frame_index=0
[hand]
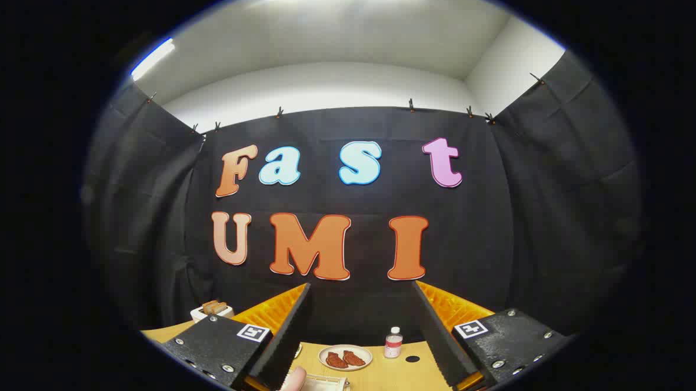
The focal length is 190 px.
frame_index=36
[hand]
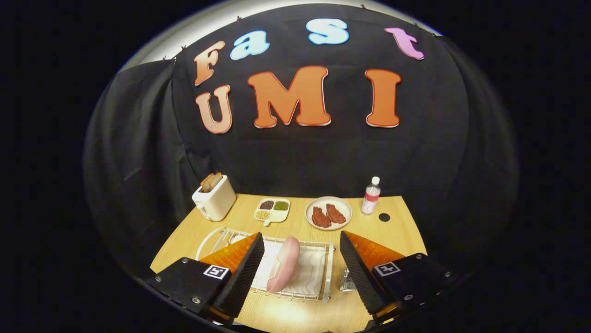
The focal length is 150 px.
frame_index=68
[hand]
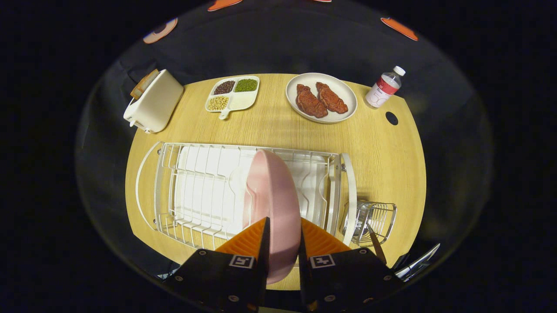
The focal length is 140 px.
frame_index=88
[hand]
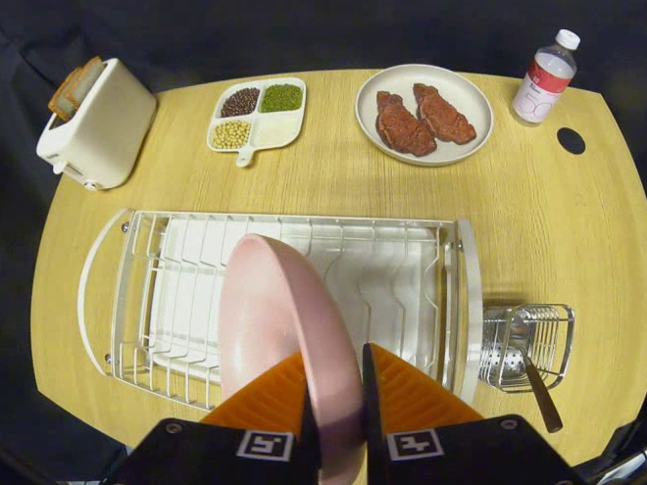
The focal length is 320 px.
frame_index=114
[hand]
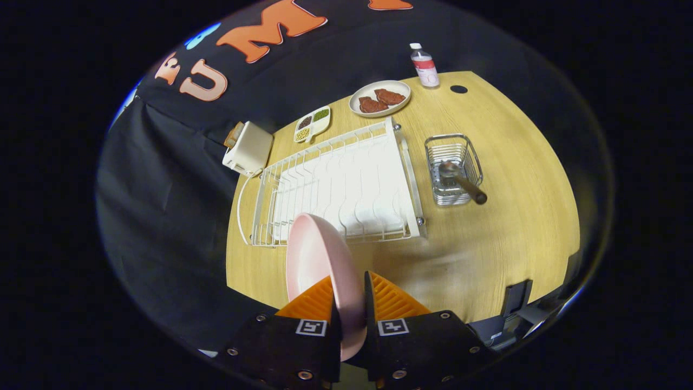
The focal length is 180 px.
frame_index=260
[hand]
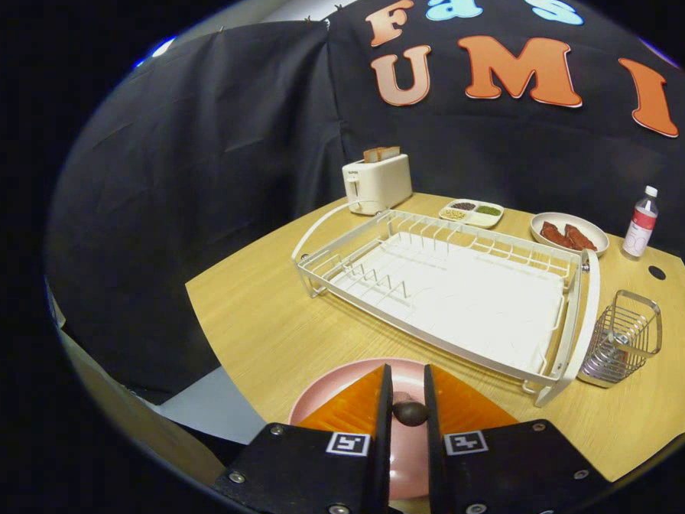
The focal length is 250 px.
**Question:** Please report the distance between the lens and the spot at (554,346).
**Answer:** The z-distance from the camera to the spot at (554,346) is 8.0 in.

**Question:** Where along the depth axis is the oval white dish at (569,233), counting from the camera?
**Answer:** The oval white dish at (569,233) is at a depth of 14.7 in.

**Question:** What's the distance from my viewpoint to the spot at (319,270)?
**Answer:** From the viewpoint of this photo, the spot at (319,270) is 18.5 in away.

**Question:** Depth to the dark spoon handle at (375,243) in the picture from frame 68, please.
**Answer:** The dark spoon handle at (375,243) in the picture from frame 68 lies at roughly 6.4 in from the camera.

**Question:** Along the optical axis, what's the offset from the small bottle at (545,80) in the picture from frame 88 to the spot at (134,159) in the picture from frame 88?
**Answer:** Measured from the camera, the spot at (134,159) in the picture from frame 88 sits behind the small bottle at (545,80) in the picture from frame 88 by 6.9 in.

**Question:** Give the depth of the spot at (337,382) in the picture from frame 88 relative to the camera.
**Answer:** The spot at (337,382) in the picture from frame 88 sits 3.9 in from the camera.

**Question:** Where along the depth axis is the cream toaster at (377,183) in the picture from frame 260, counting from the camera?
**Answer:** Seen from the camera, the cream toaster at (377,183) in the picture from frame 260 lies at a depth of 23.7 in.

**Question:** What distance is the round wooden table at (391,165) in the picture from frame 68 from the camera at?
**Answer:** The range from the camera to the round wooden table at (391,165) in the picture from frame 68 is 11.5 in.

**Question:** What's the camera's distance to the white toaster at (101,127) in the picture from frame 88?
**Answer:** The estimated depth of the white toaster at (101,127) in the picture from frame 88 from the camera is 14.4 in.

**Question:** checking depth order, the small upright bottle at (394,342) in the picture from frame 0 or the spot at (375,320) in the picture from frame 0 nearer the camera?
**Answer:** Checking the small upright bottle at (394,342) in the picture from frame 0 against the spot at (375,320) in the picture from frame 0, the one with less depth is the small upright bottle at (394,342) in the picture from frame 0.

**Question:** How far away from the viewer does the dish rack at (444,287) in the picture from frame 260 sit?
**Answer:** The scene depth at the dish rack at (444,287) in the picture from frame 260 is 13.9 in.

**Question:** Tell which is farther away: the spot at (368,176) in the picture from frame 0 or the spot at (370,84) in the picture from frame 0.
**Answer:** Between the spot at (370,84) in the picture from frame 0 and the spot at (368,176) in the picture from frame 0, the one that lies farther from the camera is the spot at (370,84) in the picture from frame 0.

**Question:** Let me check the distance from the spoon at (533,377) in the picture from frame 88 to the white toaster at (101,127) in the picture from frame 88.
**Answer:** From the spoon at (533,377) in the picture from frame 88 to the white toaster at (101,127) in the picture from frame 88 it is 25.0 in.

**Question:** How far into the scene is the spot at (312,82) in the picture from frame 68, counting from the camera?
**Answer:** The z-distance from the camera to the spot at (312,82) in the picture from frame 68 is 13.6 in.

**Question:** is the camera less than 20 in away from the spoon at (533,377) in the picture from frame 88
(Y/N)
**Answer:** Y

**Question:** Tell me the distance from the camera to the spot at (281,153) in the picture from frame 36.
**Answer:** The estimated depth of the spot at (281,153) in the picture from frame 36 from the camera is 27.6 in.

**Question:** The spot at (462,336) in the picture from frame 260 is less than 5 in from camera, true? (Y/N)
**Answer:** N

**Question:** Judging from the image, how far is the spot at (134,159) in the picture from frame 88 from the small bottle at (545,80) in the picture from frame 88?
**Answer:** The real-world distance between the spot at (134,159) in the picture from frame 88 and the small bottle at (545,80) in the picture from frame 88 is approximately 24.7 in.

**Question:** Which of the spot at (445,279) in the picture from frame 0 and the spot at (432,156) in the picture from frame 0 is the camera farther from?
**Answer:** Given the spot at (445,279) in the picture from frame 0 and the spot at (432,156) in the picture from frame 0, the farther one from the lens is the spot at (432,156) in the picture from frame 0.

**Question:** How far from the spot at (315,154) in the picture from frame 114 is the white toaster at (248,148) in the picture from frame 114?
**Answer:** The direct distance between the white toaster at (248,148) in the picture from frame 114 and the spot at (315,154) in the picture from frame 114 works out to 10.7 in.

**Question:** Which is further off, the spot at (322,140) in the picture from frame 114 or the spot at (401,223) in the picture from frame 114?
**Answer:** Comparing the spot at (322,140) in the picture from frame 114 with the spot at (401,223) in the picture from frame 114, the object at greater depth is the spot at (322,140) in the picture from frame 114.

